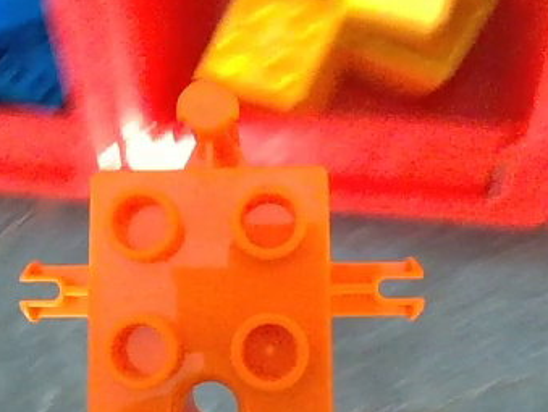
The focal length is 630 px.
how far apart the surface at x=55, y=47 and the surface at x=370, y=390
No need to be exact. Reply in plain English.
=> roughly 157 mm
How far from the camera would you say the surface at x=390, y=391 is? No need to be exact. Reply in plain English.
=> It's roughly 195 mm from the lens.
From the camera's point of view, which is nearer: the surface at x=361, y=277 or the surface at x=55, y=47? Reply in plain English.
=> The surface at x=361, y=277 is nearer.
